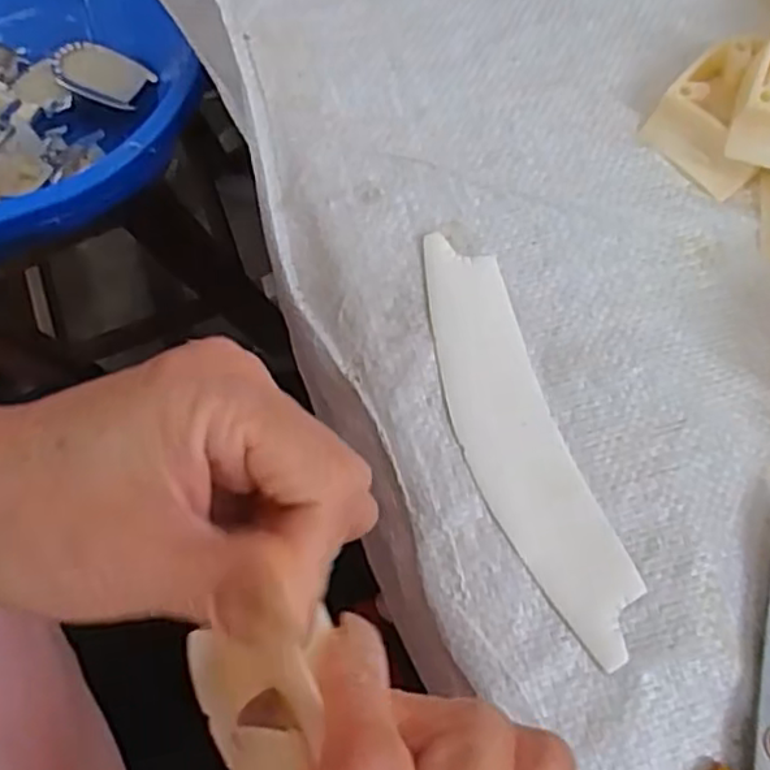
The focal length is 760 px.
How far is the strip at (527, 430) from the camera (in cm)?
26.7
